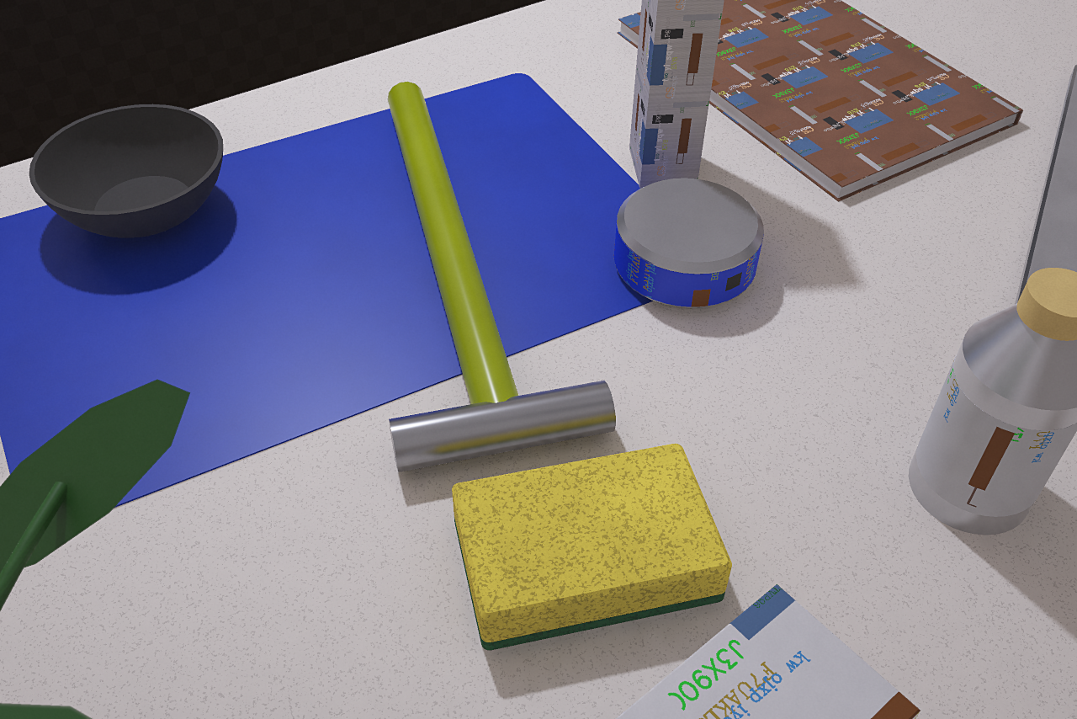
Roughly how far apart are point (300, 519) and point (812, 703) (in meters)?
0.251

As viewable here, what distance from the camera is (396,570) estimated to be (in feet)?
1.591

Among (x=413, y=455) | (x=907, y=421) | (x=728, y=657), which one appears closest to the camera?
(x=728, y=657)

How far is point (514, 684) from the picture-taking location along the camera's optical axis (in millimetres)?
447

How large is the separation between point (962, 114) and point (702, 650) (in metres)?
0.494

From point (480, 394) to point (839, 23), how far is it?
475 mm

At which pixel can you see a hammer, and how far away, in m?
[474, 332], 0.555 m

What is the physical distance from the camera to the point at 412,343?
585mm

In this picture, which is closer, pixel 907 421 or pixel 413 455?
pixel 413 455

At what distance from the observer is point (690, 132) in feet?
2.151

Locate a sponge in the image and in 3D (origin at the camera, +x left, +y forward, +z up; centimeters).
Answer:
(587, 545), at (-2.2, 46.1, -8.1)

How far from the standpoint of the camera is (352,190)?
2.231ft

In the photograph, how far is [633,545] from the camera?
461 mm

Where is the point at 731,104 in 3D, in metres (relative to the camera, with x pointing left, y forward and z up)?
(-0.135, 0.735, 0.177)

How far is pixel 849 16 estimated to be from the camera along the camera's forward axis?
32.29 inches

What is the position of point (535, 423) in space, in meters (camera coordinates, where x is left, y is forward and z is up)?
(0.001, 0.517, -0.031)

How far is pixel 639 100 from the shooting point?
664mm

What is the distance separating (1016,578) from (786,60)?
1.423ft

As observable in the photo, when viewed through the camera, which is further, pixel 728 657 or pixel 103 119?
pixel 103 119
